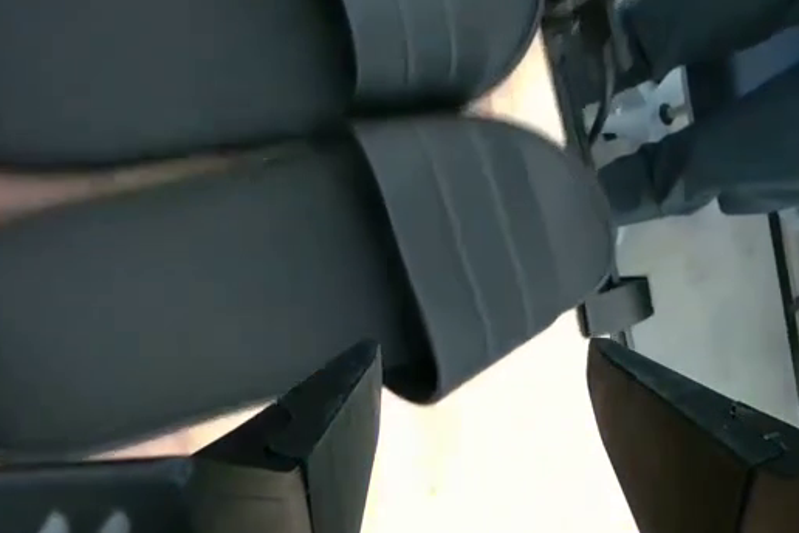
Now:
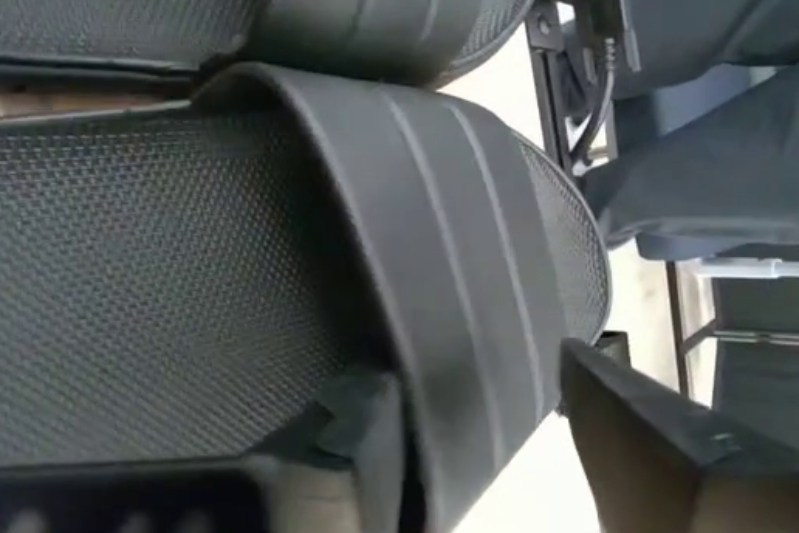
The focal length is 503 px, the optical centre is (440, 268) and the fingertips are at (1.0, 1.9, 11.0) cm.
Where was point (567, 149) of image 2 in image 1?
[585, 137]
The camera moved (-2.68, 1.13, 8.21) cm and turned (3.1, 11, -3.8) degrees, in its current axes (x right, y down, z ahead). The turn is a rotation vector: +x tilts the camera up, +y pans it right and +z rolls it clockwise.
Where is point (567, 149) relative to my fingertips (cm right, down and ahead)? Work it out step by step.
Same point in image 1: (585, 137)
Lens distortion: small
Corrected for the turn = (585, 137) rotated by (-3.1, -11, 3.8) degrees = (491, 176)
Shift in x = 491 - 567 = -76 px
Pixels from centre = 491 - 440 = 51 px
Depth = (focal length · move right - pixels from centre · move ahead) / shift = (503 · (-2.68) - 51 · 8.21) / (-76) = (-1348.04 - 418.71) / (-76) = -1766.75 / (-76) = 23.2 cm
Right of the camera = (x - centre x) · depth / focal length = (567 - 440) · 23.2 / 503 = 5.9 cm
Down from the camera = (y - centre y) · depth / focal length = (149 - 268) · 23.2 / 503 = -5.5 cm
Offset = (right, down, depth) - fingertips = (5.9, -5.5, 23.2) - (1.0, 1.9, 11.0) = (4.9, -7.4, 12.2) cm
Would closing now pinch that exact spot? no
